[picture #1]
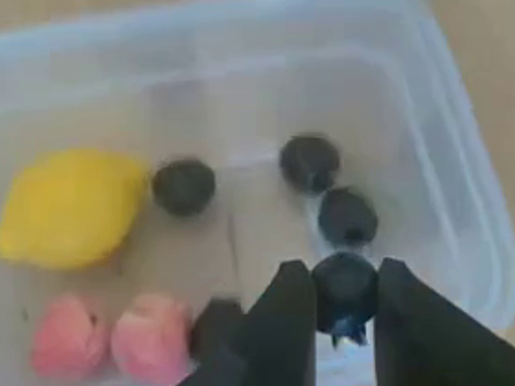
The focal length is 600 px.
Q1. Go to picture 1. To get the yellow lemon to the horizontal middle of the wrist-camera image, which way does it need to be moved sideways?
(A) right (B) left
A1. (A) right

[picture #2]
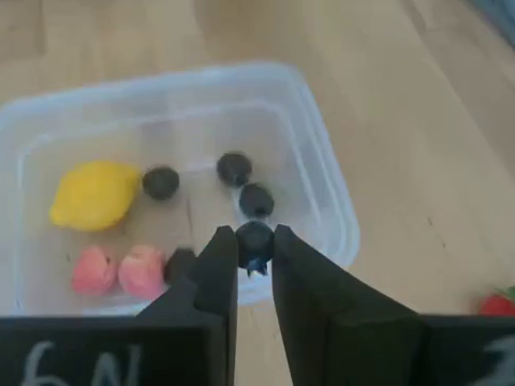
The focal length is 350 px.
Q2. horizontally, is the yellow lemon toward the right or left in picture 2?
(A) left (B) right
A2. (A) left

